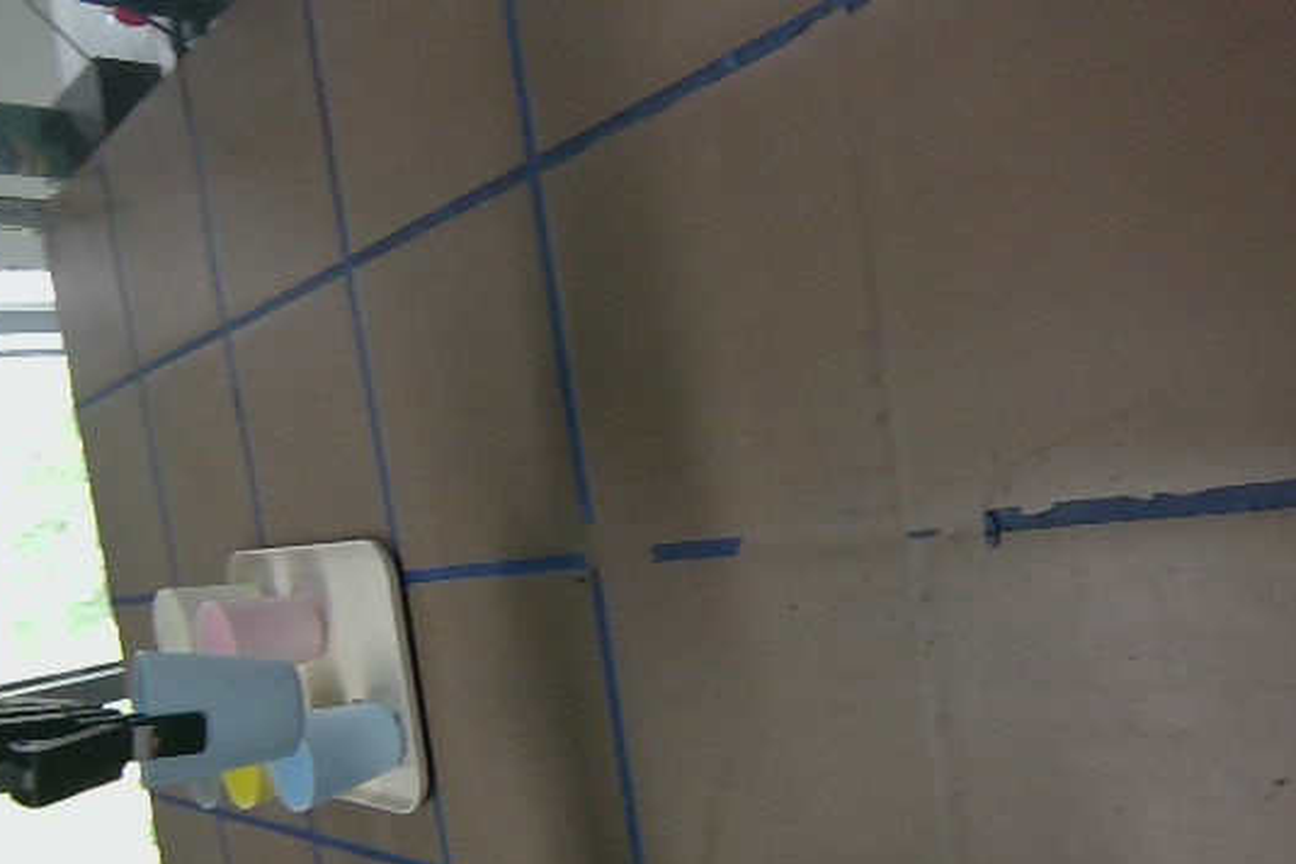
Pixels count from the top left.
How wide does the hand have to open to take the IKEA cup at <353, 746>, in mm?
It's about 68 mm across.
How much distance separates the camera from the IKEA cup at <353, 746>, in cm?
Close to 87.0 cm.
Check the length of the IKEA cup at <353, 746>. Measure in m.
Roughly 0.100 m.
